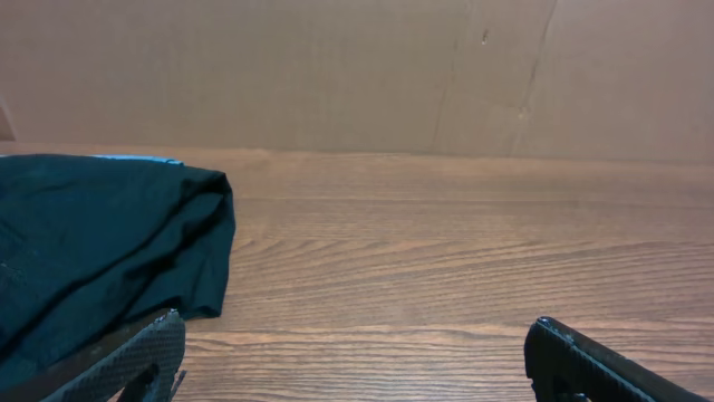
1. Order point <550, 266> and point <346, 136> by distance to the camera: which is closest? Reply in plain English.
I'd say point <550, 266>.
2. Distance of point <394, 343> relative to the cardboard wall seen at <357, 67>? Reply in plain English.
About 16.7 in apart.
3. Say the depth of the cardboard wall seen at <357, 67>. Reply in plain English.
The cardboard wall seen at <357, 67> sits about 22.2 in away.
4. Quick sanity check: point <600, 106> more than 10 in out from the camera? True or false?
true
